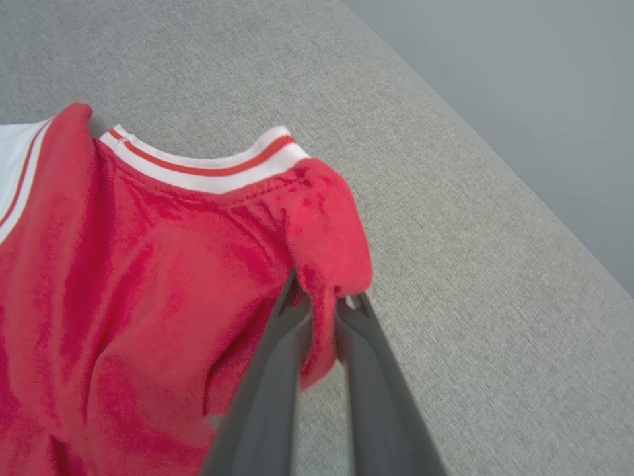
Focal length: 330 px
Which sits closer to the camera, the garment near column 106, row 290 or the spot at pixel column 513, row 407, in this frame? Reply in plain English.
=> Of the garment near column 106, row 290 and the spot at pixel column 513, row 407, the camera is closer to the garment near column 106, row 290.
Less than 7.2 cm from the camera: is that where the spot at pixel column 152, row 366 is? Yes or no?
=> no
Using depth, how far is the garment near column 106, row 290 from the spot at pixel column 551, row 403? (in cm) Reply in plain English.
=> The real-world distance between the garment near column 106, row 290 and the spot at pixel column 551, row 403 is approximately 26.9 cm.
Checking: how far is the spot at pixel column 113, row 297 from my camera right now? (in cm) Reply in plain English.
=> The distance from the camera to the spot at pixel column 113, row 297 is 16.5 cm.
